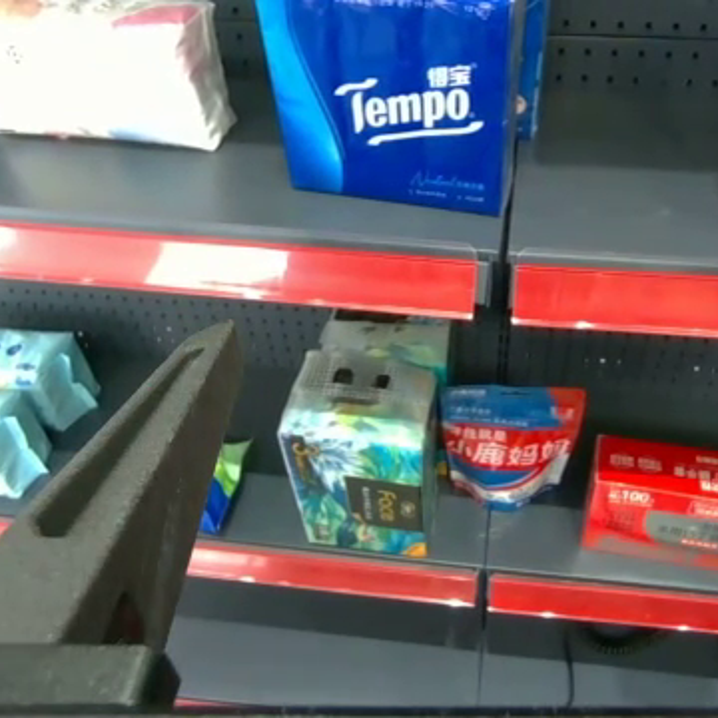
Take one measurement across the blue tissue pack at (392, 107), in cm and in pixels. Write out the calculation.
Real span: about 16.0 cm
Endpoints: (278, 107), (515, 107)
Apparent span = 515 - 278 = 237 px
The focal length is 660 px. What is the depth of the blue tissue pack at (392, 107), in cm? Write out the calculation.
Distance from the camera = focal length * real span / apparent span = 660 * 16.0 / 237 = 44.6 cm
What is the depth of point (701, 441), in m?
0.815
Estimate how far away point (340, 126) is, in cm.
44.1
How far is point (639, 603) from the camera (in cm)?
68.7
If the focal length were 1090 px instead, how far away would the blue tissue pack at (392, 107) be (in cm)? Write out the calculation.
Distance from the camera = focal length * real span / apparent span = 1090 * 16.0 / 237 = 73.6 cm
